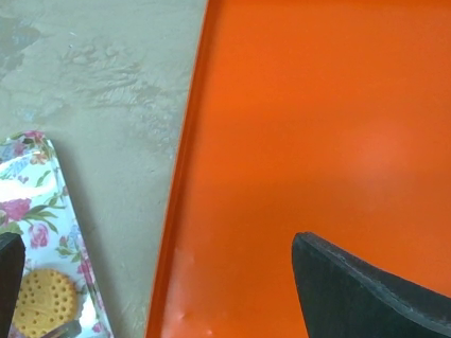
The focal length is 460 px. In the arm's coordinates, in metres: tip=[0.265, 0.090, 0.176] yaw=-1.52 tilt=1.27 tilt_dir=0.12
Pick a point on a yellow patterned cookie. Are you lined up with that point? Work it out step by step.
Yellow patterned cookie: pixel (45, 304)
Where the gripper would land if lowered straight down: (214, 306)
Offset right in the picture: about -0.112 m
Offset up in the picture: about 0.002 m
Picture right, in the arm's axes = (cos(yaw), sin(yaw)) = (cos(-1.52), sin(-1.52)) = (0.051, -0.999)
Picture up, in the arm's axes = (-sin(yaw), cos(yaw)) = (0.999, 0.051)
Move = offset right * picture right + offset up * picture up = -0.112 * (0.051, -0.999) + 0.002 * (0.999, 0.051) = (-0.004, 0.112) m
Goal = tip + move = (0.265, 0.090) + (-0.004, 0.112) = (0.261, 0.202) m
Length of the move = sqrt((-0.004)^2 + 0.112^2) = 0.112 m
Lined up (within 0.02 m)? 0.112 >= 0.02, so no
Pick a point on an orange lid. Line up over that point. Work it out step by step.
Orange lid: pixel (340, 145)
Where the gripper would land if lowered straight down: (214, 306)
Offset right in the picture: about 0.092 m
Offset up in the picture: about 0.106 m
Picture right, in the arm's axes = (cos(yaw), sin(yaw)) = (cos(-1.52), sin(-1.52)) = (0.051, -0.999)
Picture up, in the arm's axes = (-sin(yaw), cos(yaw)) = (0.999, 0.051)
Move = offset right * picture right + offset up * picture up = 0.092 * (0.051, -0.999) + 0.106 * (0.999, 0.051) = (0.111, -0.087) m
Goal = tip + move = (0.265, 0.090) + (0.111, -0.087) = (0.376, 0.003) m
Length of the move = sqrt(0.111^2 + (-0.087)^2) = 0.141 m
Already lined up (within 0.02 m)? 0.141 >= 0.02, so no
